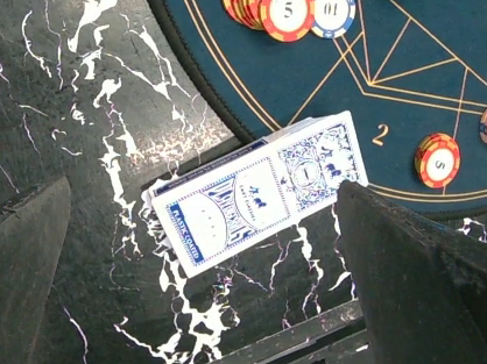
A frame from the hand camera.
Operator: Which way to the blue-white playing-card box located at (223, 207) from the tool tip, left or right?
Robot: right
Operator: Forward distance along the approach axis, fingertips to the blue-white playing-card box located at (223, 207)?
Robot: 0.079 m
